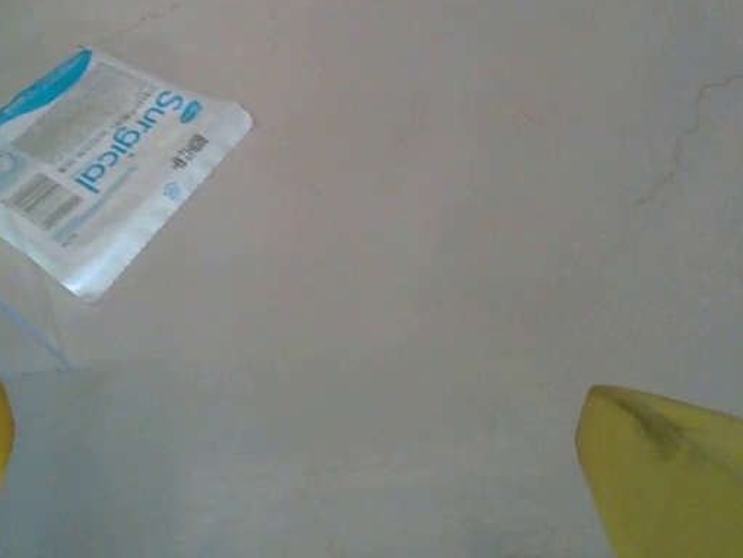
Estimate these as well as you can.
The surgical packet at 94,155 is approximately 0.096 m in width.
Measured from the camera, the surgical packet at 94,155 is 0.237 m away.
